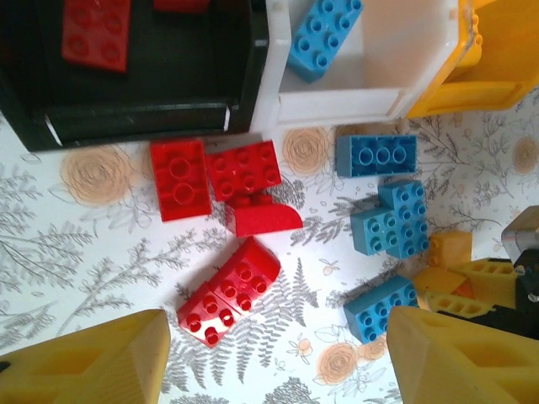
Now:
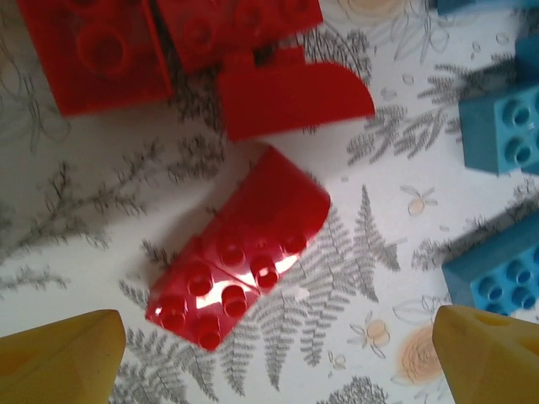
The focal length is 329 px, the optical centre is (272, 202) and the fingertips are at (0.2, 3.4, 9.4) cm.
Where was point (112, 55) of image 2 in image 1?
[187, 195]
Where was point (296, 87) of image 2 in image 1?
[267, 215]
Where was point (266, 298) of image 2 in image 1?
[241, 320]
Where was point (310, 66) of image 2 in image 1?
[274, 206]
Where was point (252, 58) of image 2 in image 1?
[249, 200]
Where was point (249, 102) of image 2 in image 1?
[247, 221]
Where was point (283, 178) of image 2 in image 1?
[257, 253]
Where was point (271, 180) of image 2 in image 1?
[251, 254]
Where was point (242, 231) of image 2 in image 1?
[234, 279]
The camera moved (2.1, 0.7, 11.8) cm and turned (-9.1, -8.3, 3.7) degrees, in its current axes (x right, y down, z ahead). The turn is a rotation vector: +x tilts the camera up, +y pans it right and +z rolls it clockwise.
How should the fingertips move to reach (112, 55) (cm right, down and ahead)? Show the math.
Match in image 1: (187, 195)
Lens distortion: small
Without the rotation = (187, 195) rotated by (9.1, 8.3, -3.7) degrees = (234, 147)
Disparity in x = 234 - 112 = 122 px
Pixels from centre = 234 - 272 = -38 px
Depth = (focal length * move right - pixels from centre * move ahead) / disparity = (329 * 2.1 - (-38) * 11.8) / 122 = (690.9 - (-448.4)) / 122 = 1139.3 / 122 = 9.3 cm
Right of the camera = (x - centre x) * depth / focal length = (112 - 272) * 9.3 / 329 = -4.5 cm
Down from the camera = (y - centre y) * depth / focal length = (55 - 202) * 9.3 / 329 = -4.2 cm
From the fingertips = (right, down, depth) - fingertips = (-4.5, -4.2, 9.3) - (0.2, 3.4, 9.4) = (-4.7, -7.6, -0.1) cm
Between the fingers? no
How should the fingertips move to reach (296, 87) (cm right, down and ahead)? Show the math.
Match in image 1: (267, 215)
Lens distortion: small
Without the rotation = (267, 215) rotated by (9.1, 8.3, -3.7) degrees = (314, 161)
Disparity in y = 161 - 87 = 74 px
Pixels from centre = 161 - 202 = -41 px
Depth = (focal length * move down - pixels from centre * move ahead) / disparity = (329 * 0.7 - (-41) * 11.8) / 74 = (230.3 - (-483.8)) / 74 = 714.1 / 74 = 9.7 cm
Right of the camera = (x - centre x) * depth / focal length = (296 - 272) * 9.7 / 329 = 0.7 cm
Down from the camera = (y - centre y) * depth / focal length = (87 - 202) * 9.7 / 329 = -3.4 cm
From the fingertips = (right, down, depth) - fingertips = (0.7, -3.4, 9.7) - (0.2, 3.4, 9.4) = (0.5, -6.8, 0.3) cm
Between the fingers? no
